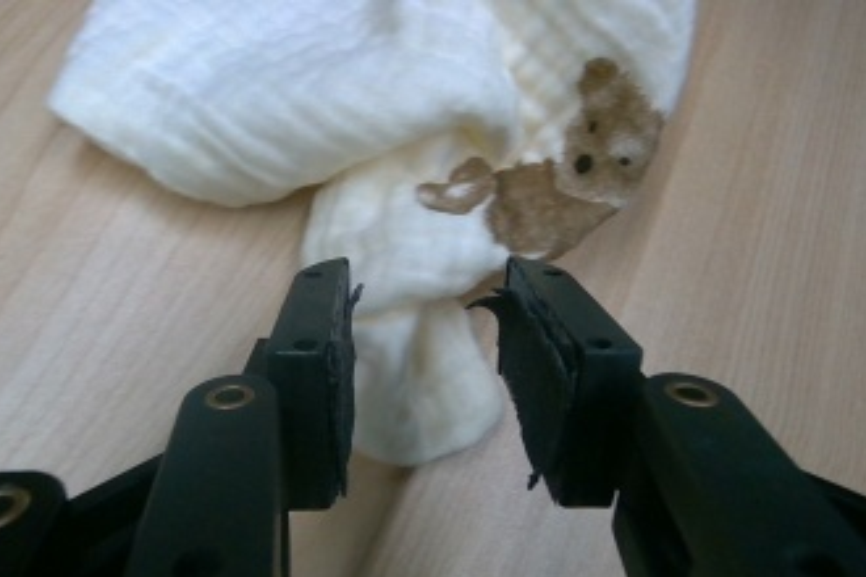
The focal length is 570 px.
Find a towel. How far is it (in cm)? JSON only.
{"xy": [468, 114], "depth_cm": 12.9}
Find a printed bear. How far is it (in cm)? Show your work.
Pixel: (549, 200)
Edge pixels: (488, 222), (649, 104)
Apparent size = √((649 - 488)² + (222 - 104)²) = 200 px
Physical size ≈ 4.7 cm
Depth = focal length × physical size / apparent size = 570 × 4.7 / 200 = 13.4 cm
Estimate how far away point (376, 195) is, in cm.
13.2
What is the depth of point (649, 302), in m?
0.153
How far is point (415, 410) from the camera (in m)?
0.125
